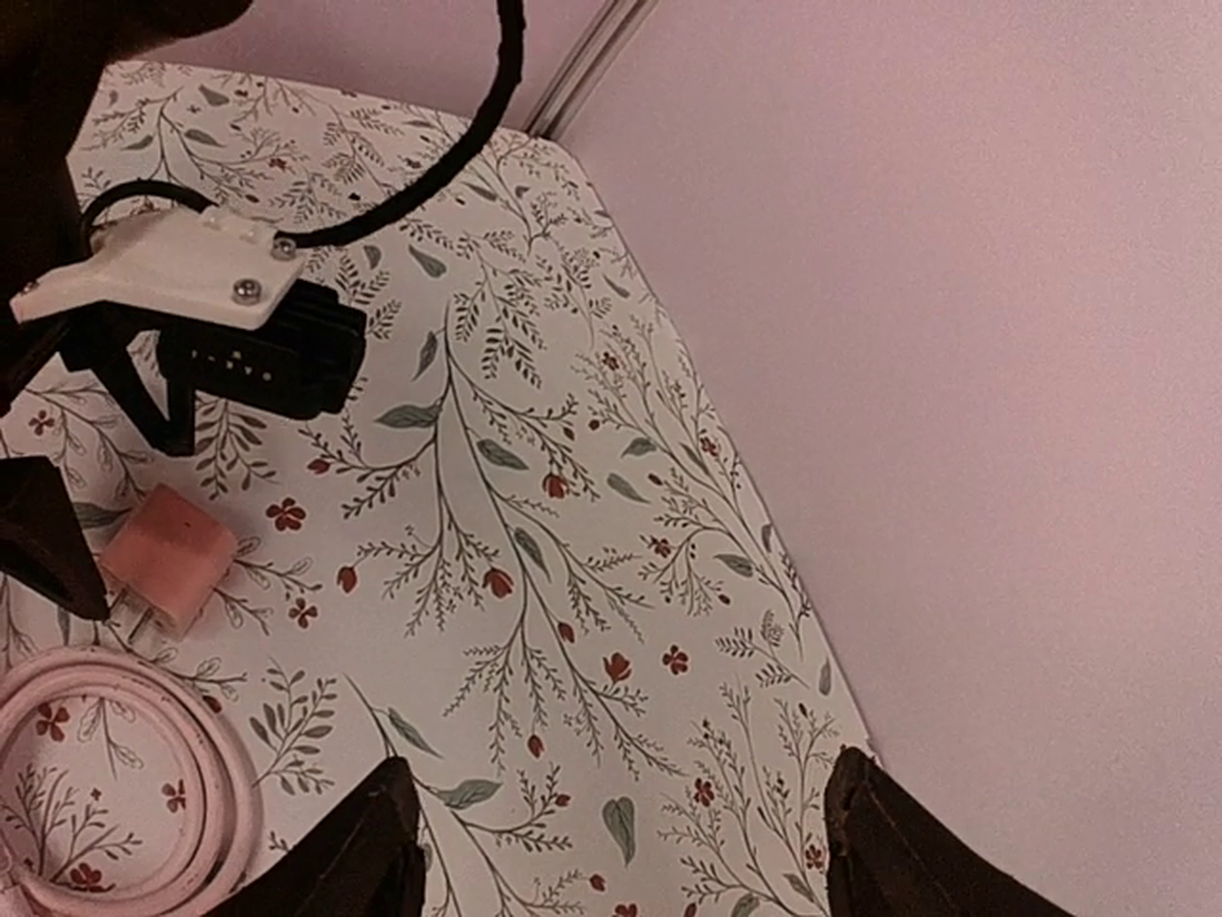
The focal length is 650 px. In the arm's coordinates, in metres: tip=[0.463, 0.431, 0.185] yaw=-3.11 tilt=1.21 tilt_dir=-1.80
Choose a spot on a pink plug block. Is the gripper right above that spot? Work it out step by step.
Pink plug block: at (172, 553)
Where the gripper would land: (366, 846)
Gap right in the image ≈ -0.096 m
Gap up in the image ≈ 0.083 m
Image right, in the arm's axes = (cos(yaw), sin(yaw)) = (cos(-3.11), sin(-3.11)) = (-1.000, -0.032)
Image up, in the arm's axes = (-sin(yaw), cos(yaw)) = (0.032, -1.000)
Move = gap right * image right + gap up * image up = -0.096 * (-1.000, -0.032) + 0.083 * (0.032, -1.000) = (0.099, -0.080) m
Goal = tip + move = (0.463, 0.431) + (0.099, -0.080) = (0.562, 0.351) m
Length of the move = sqrt(0.099^2 + (-0.080)^2) = 0.127 m
Lined up (within 0.02 m)? 0.127 >= 0.02, so no
